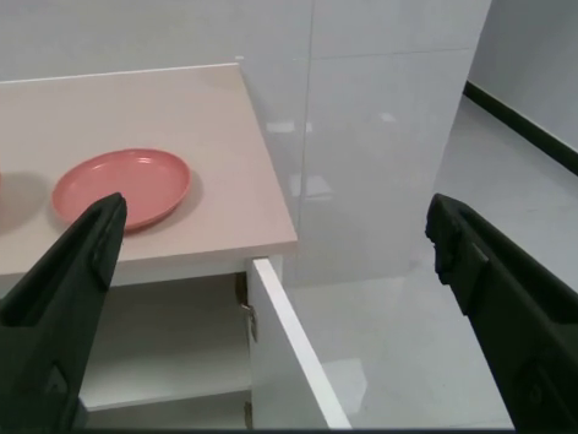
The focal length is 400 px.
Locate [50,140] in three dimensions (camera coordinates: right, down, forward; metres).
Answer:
(-0.379, -0.121, 0.596)

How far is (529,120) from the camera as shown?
6.241 ft

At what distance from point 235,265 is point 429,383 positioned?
868 mm

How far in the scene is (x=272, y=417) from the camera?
0.557 metres

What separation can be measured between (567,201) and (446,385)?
3.306 feet

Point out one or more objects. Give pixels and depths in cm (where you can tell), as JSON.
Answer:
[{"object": "plate", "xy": [123, 186]}, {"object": "open cabinet door", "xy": [289, 351], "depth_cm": 37.9}]

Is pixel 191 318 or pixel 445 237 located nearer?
pixel 445 237

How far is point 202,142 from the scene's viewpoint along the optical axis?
597mm

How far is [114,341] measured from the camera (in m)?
0.726

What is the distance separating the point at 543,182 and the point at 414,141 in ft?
2.978

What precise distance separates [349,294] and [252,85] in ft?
2.331

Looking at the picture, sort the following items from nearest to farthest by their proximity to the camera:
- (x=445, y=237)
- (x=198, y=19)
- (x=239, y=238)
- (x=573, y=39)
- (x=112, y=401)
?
(x=445, y=237)
(x=239, y=238)
(x=112, y=401)
(x=198, y=19)
(x=573, y=39)

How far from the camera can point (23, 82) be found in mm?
790

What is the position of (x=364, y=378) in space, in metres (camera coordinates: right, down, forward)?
(0.199, 0.438, 1.104)

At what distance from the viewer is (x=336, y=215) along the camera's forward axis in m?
1.280

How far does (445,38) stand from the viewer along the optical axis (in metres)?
0.971

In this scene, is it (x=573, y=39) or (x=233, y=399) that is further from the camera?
(x=573, y=39)

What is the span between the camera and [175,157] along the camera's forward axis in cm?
52.4
